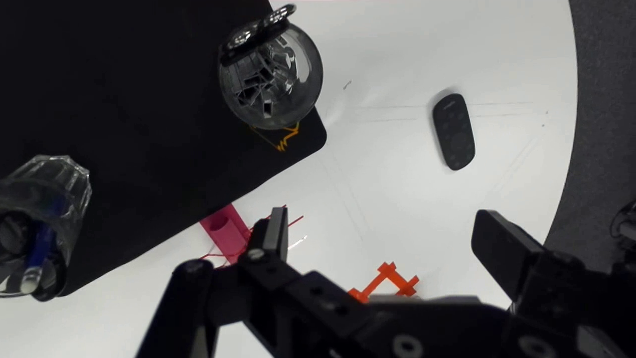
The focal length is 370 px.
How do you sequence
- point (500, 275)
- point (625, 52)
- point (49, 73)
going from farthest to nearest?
1. point (625, 52)
2. point (49, 73)
3. point (500, 275)

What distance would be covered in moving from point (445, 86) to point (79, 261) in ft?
1.627

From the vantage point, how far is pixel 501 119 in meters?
0.540

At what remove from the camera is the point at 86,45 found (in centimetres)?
32.9

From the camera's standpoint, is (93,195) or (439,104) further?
(439,104)

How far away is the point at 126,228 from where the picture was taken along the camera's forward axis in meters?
0.413

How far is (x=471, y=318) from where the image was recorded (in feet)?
0.306

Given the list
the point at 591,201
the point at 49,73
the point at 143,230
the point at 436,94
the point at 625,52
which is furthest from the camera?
the point at 591,201

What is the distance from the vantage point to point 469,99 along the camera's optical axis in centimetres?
50.4

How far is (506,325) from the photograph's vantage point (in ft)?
0.297

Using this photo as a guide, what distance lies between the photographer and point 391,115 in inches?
18.62

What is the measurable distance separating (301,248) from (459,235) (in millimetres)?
284

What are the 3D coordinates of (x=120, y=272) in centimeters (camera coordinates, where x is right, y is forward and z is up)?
(-23.8, 43.6, -11.3)

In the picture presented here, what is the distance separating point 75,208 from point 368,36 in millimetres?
347

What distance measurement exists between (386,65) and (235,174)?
225 millimetres

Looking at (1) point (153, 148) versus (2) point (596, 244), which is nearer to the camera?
(1) point (153, 148)

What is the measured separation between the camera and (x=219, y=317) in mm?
110

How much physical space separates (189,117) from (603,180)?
2.298m

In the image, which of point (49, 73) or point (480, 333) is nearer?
point (480, 333)

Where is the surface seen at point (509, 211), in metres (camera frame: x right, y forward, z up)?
(0.337, 0.636, -0.057)

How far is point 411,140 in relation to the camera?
1.643 ft

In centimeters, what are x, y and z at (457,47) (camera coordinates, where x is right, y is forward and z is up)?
(17.8, 46.3, 16.8)

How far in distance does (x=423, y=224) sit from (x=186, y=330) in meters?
0.535
